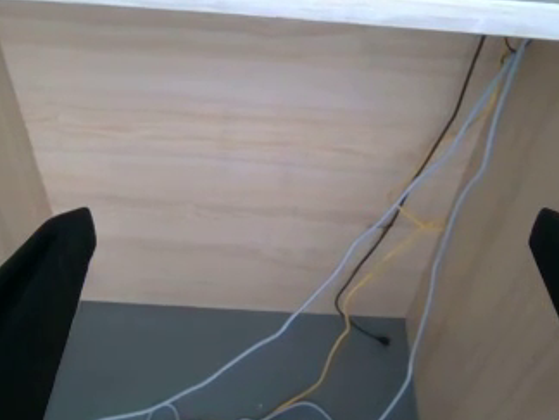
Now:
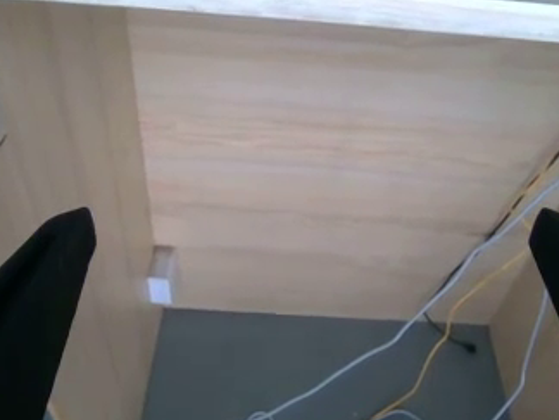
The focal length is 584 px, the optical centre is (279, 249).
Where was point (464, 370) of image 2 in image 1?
[377, 363]
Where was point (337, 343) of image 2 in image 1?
[249, 335]
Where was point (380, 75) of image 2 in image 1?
[247, 65]
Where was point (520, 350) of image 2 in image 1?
[423, 342]
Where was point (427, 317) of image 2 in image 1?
[338, 309]
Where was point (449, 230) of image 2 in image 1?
[346, 222]
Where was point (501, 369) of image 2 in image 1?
[411, 362]
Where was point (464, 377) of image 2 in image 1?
[374, 370]
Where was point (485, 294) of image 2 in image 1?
[395, 288]
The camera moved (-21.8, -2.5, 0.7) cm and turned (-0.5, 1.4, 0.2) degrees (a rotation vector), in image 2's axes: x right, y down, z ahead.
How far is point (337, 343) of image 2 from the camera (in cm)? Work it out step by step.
Same point in image 1: (249, 335)
Lens distortion: small
Corrected for the turn = (249, 335) rotated by (0.5, -1.4, -0.2) degrees = (235, 330)
Disparity in x = 235 - 337 = -102 px
Pixels from centre = 235 - 279 = -44 px
Depth = (focal length · move right - pixels from centre · move ahead) / disparity = (584 · (-21.8) - (-44) · 0.7) / (-102) = (-12731.2 - (-30.8)) / (-102) = -12700.4 / (-102) = 124.5 cm
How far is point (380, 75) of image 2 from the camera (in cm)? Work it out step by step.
Same point in image 1: (247, 65)
Lens distortion: small
Corrected for the turn = (247, 65) rotated by (0.5, -1.4, -0.2) degrees = (232, 59)
Disparity in x = 232 - 380 = -148 px
Pixels from centre = 232 - 279 = -47 px
Depth = (focal length · move right - pixels from centre · move ahead) / disparity = (584 · (-21.8) - (-47) · 0.7) / (-148) = (-12731.2 - (-32.9)) / (-148) = -12698.3 / (-148) = 85.8 cm
